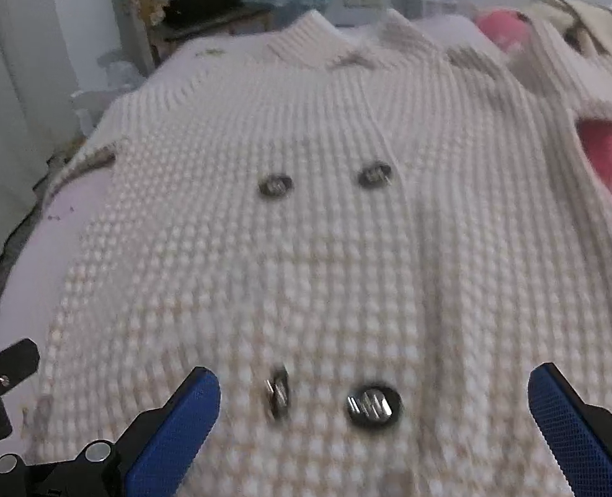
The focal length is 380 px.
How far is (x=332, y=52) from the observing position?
1.587ft

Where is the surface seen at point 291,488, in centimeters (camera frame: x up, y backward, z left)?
(-11.1, -15.2, 1.1)

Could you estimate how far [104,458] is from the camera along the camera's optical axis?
2.57 inches

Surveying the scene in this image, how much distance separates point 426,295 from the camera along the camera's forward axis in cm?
21.5

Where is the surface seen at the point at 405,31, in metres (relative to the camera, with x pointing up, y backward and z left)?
(0.315, -0.469, -0.129)

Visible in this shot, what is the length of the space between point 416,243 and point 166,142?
28.8 centimetres

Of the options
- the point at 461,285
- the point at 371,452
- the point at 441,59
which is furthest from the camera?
the point at 441,59

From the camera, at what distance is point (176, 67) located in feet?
1.88

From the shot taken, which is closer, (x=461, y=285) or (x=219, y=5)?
(x=461, y=285)

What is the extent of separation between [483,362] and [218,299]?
0.16 m

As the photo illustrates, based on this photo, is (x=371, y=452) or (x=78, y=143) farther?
(x=78, y=143)

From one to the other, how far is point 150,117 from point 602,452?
0.50 metres

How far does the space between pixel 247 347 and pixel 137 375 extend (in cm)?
7.3

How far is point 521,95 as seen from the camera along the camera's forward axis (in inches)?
12.95

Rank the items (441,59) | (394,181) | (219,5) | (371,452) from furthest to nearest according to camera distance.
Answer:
1. (219,5)
2. (441,59)
3. (394,181)
4. (371,452)

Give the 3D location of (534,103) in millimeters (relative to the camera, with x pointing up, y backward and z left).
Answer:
(153, -316, -225)

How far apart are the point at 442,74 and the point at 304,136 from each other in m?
0.23

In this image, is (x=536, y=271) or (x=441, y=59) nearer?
(x=536, y=271)

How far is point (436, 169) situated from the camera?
0.30 meters

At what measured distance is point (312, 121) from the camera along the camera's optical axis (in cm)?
37.0

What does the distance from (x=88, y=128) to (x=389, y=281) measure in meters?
1.63

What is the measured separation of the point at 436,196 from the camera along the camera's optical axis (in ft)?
0.89

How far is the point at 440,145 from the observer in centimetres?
32.7
